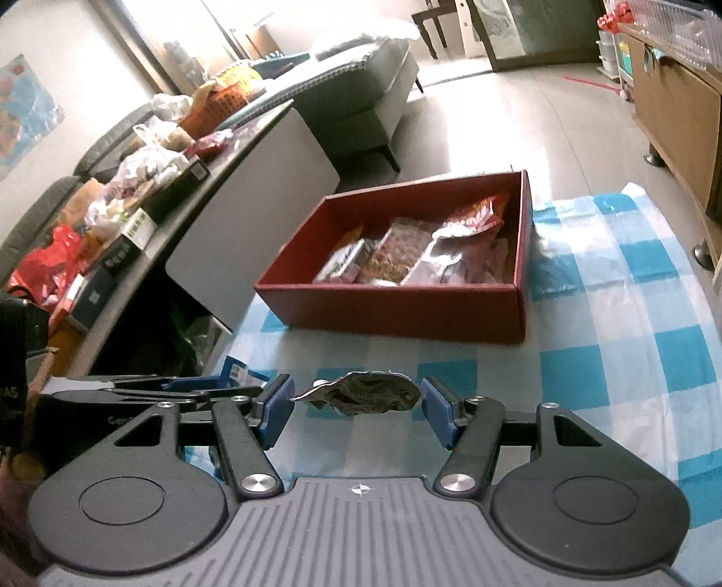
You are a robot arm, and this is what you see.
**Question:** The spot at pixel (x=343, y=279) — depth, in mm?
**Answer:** 350mm

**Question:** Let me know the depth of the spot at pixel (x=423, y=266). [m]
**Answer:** 0.311m

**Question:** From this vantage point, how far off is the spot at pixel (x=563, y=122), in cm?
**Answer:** 84.9cm

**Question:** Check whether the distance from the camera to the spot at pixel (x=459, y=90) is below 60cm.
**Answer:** nope

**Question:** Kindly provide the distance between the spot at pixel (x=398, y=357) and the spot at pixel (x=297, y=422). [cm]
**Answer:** 11.8cm

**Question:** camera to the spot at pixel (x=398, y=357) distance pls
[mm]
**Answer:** 312mm

